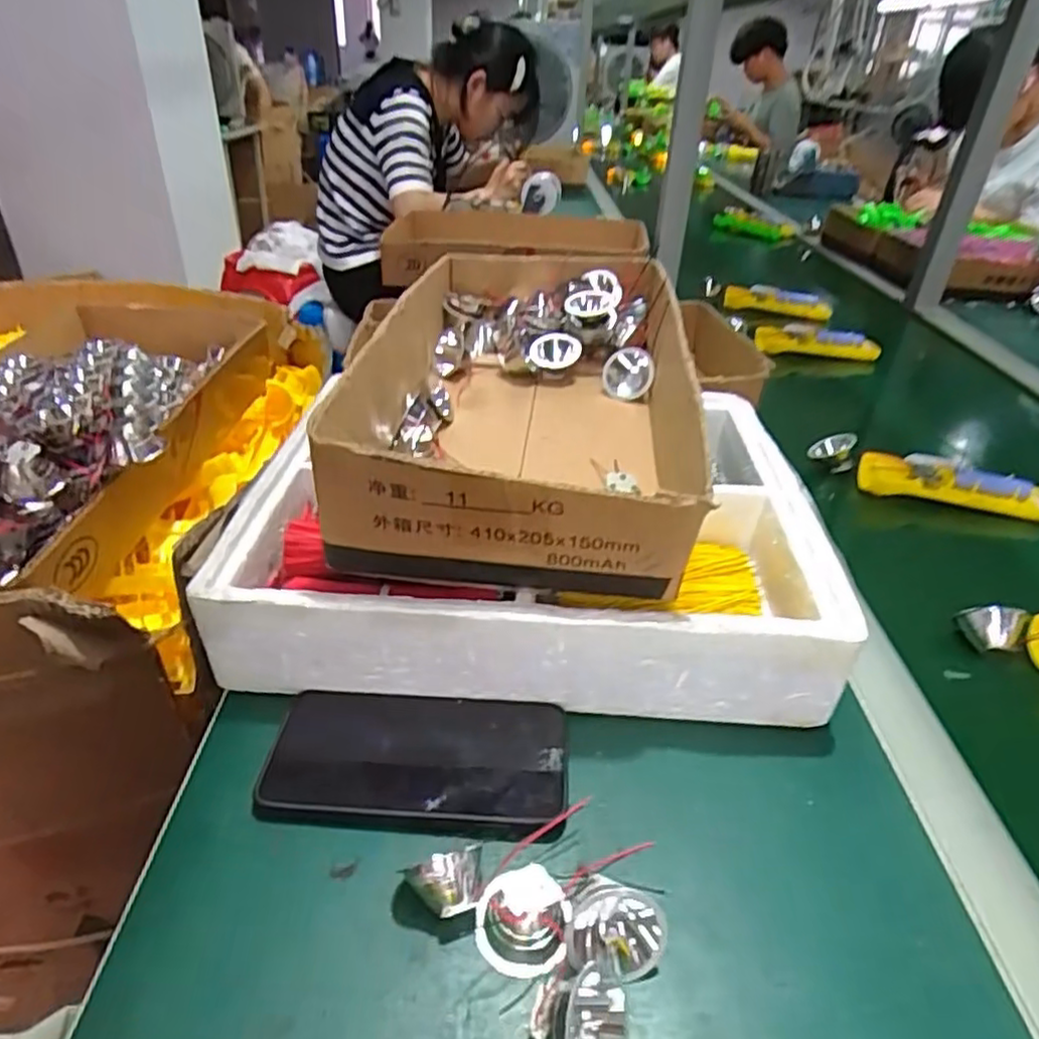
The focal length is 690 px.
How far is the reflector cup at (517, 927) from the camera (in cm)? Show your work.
Opposite edges: (530, 862), (529, 979)
Real size across the line of sight ≈ 5.3 cm
Size in pixels = √((530 − 529)² + (979 − 862)²) = 117 px
Depth = focal length × real size ÷ size in pixels = 690 × 5.3 ÷ 117 = 31.3 cm
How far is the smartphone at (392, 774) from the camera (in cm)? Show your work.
Opposite edges: (267, 756), (567, 772)
Real size across the line of sight ≈ 17.0 cm
Size in pixels = √((567 − 267)² + (772 − 756)²) = 300 px
Depth = focal length × real size ÷ size in pixels = 690 × 17.0 ÷ 300 = 39.1 cm
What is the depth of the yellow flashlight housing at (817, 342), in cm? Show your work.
Opposite edges: (753, 338), (880, 346)
Real size across the line of sight ≈ 17.8 cm
Size in pixels = √((880 − 753)² + (346 − 338)²) = 127 px
Depth = focal length × real size ÷ size in pixels = 690 × 17.8 ÷ 127 = 96.7 cm
